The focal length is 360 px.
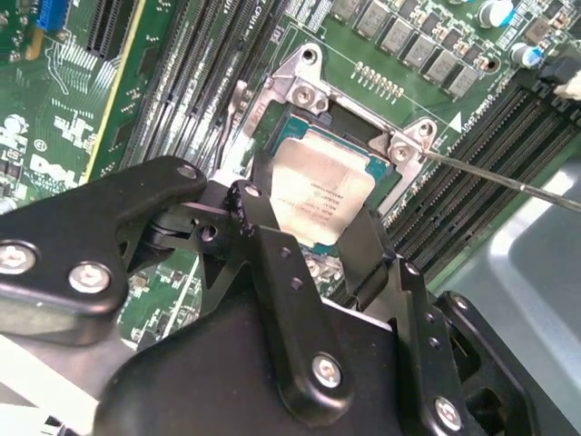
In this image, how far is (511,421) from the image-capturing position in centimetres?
8.5

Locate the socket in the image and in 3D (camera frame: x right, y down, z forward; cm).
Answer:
[343,123], at (2.2, -3.8, 14.8)

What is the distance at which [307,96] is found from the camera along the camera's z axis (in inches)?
5.44

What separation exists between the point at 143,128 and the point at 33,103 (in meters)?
0.046

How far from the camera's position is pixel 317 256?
0.177 m

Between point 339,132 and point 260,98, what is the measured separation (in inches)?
1.36

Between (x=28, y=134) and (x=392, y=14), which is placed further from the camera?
(x=28, y=134)

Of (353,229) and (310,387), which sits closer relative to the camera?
(310,387)

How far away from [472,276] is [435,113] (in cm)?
8.5

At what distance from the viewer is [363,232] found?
143 millimetres

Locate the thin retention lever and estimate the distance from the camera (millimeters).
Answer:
(508, 182), 108 millimeters

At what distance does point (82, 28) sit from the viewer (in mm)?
131

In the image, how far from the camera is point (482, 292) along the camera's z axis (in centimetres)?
16.8

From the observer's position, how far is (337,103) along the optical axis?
143 mm

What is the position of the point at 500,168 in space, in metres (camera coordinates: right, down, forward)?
(0.092, -0.021, 0.155)

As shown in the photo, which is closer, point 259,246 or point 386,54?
point 259,246

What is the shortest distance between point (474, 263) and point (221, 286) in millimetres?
138

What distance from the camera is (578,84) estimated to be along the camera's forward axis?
0.405ft

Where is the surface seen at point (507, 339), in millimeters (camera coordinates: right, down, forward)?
(90, 51, 146)
